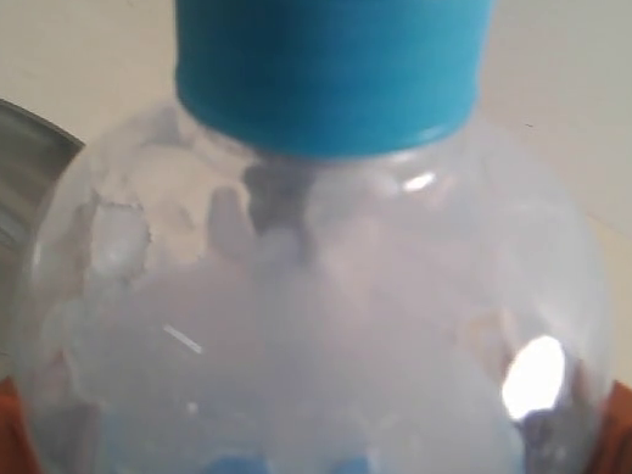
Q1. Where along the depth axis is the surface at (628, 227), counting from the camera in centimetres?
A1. approx. 55.3 cm

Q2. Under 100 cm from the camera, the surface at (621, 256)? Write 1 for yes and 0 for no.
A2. 1

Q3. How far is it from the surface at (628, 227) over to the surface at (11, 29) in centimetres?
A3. approx. 51.8 cm

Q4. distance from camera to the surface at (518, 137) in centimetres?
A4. approx. 52.4 cm

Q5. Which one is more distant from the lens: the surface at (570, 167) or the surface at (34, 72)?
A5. the surface at (570, 167)

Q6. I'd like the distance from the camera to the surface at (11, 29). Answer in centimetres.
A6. approx. 36.3 cm

